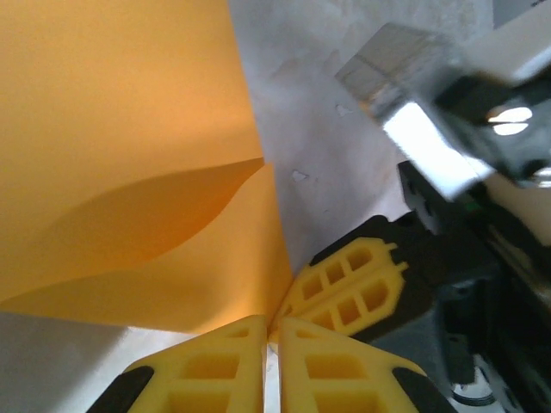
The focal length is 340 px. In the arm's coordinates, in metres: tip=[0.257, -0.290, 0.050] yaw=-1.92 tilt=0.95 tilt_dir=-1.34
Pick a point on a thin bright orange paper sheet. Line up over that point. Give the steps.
Thin bright orange paper sheet: pixel (131, 146)
Going straight down, the gripper lands at: (208, 312)
Error right in the image ~ -0.024 m
Error up in the image ~ 0.052 m
Image right, in the arm's axes = (cos(yaw), sin(yaw)) = (cos(-1.92), sin(-1.92)) = (-0.342, -0.940)
Image up, in the arm's axes = (-sin(yaw), cos(yaw)) = (0.940, -0.342)
Move = error right * image right + error up * image up = -0.024 * (-0.342, -0.940) + 0.052 * (0.940, -0.342) = (0.057, 0.005) m
New position = tip + move = (0.257, -0.290) + (0.057, 0.005) = (0.314, -0.285) m
Distance to move = sqrt(0.057**2 + 0.005**2) = 0.057 m
Lined up to begin with (within 0.02 m)? 0.057 >= 0.02, so no
